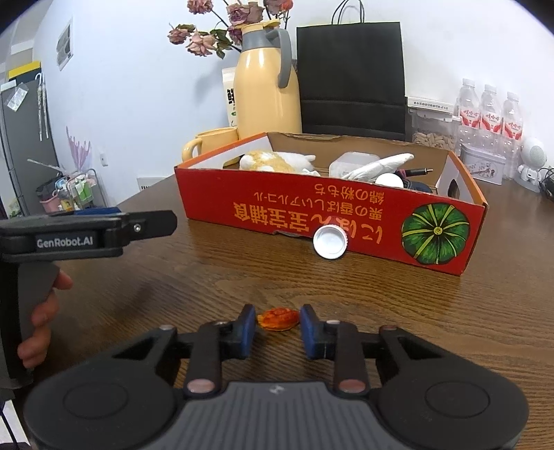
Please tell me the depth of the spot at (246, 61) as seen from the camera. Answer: The depth is 41.0 centimeters.
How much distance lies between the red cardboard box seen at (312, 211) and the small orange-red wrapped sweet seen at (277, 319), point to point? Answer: roughly 10.9 centimeters
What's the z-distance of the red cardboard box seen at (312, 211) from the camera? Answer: Looks like 22.7 centimeters.
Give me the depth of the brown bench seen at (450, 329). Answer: It's roughly 14.7 centimeters from the lens.
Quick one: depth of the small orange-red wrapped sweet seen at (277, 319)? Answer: Around 15.8 centimeters.
